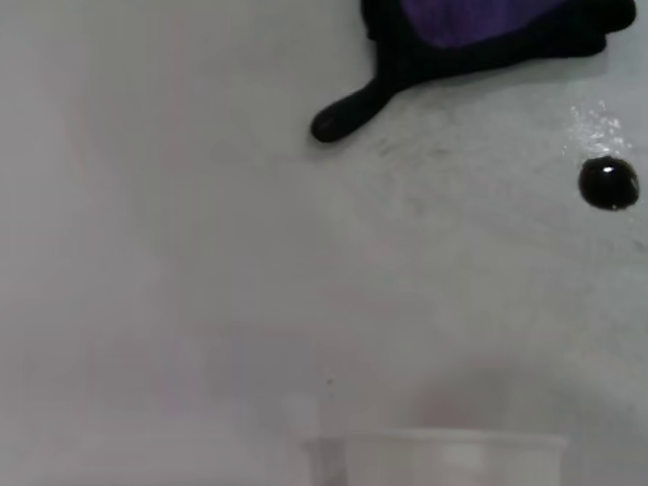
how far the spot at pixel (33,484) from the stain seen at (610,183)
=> 267 mm
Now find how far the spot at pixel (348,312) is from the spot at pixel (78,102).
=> 167 mm
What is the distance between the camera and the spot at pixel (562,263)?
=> 322 mm
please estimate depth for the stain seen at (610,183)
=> 331 mm
